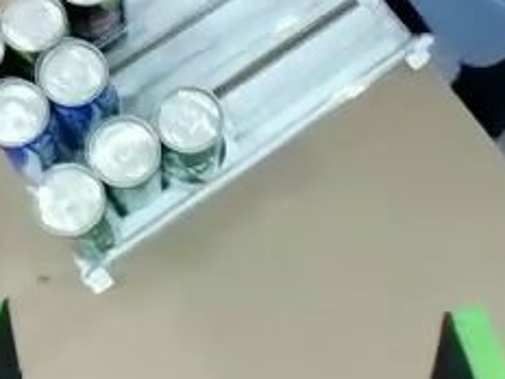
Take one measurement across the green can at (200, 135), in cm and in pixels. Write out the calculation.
Actual size ≈ 4.7 cm
Edges: (159, 135), (225, 135)
Size in the image = 225 - 159 = 66 px
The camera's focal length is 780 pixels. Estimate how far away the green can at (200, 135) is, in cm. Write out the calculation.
Distance from the camera = focal length * actual size / size in the image = 780 * 4.7 / 66 = 55.5 cm
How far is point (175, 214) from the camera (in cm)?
68.0
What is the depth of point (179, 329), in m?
0.655
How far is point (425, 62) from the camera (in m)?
0.729
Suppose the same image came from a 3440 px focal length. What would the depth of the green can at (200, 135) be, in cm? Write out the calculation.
Distance from the camera = focal length * actual size / size in the image = 3440 * 4.7 / 66 = 245.0 cm
